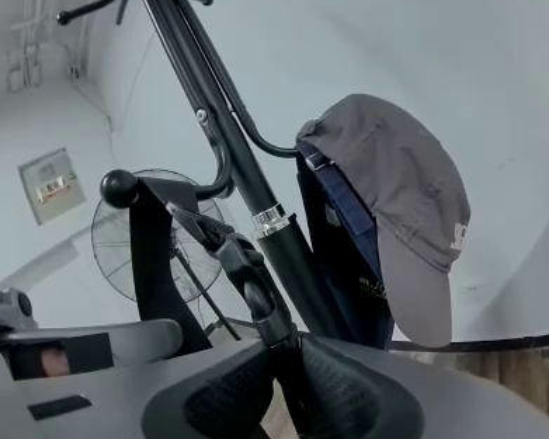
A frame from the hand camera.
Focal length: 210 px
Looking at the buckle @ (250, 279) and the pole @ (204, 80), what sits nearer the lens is the buckle.
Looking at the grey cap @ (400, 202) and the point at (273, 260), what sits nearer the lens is the grey cap @ (400, 202).
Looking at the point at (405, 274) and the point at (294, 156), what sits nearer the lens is the point at (405, 274).
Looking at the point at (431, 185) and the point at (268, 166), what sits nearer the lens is the point at (431, 185).
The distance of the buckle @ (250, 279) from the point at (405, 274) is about 14.9 centimeters.
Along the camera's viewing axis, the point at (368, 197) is 18.2 centimeters out.
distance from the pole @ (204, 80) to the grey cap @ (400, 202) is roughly 22.3 centimeters
